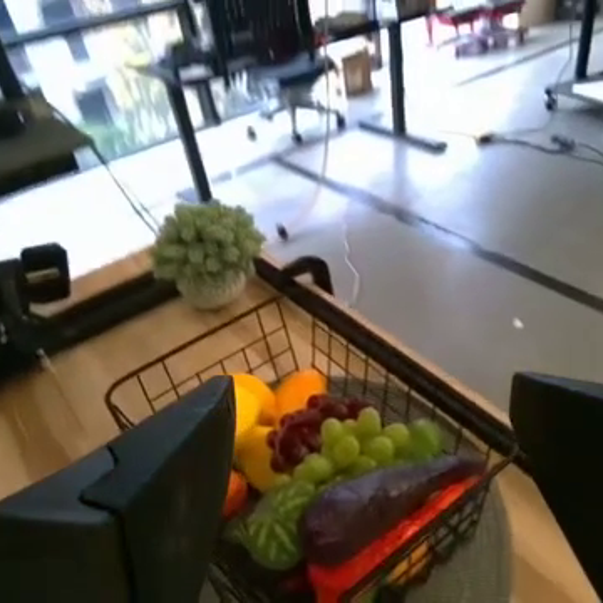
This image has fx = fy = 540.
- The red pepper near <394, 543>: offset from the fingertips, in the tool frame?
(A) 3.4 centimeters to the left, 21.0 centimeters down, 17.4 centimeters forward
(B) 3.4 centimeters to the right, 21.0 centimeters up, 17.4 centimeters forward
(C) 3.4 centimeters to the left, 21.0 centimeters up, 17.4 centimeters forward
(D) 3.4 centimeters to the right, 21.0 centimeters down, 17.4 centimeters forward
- (D) 3.4 centimeters to the right, 21.0 centimeters down, 17.4 centimeters forward
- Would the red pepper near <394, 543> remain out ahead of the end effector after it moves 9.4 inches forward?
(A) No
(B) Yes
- (A) No
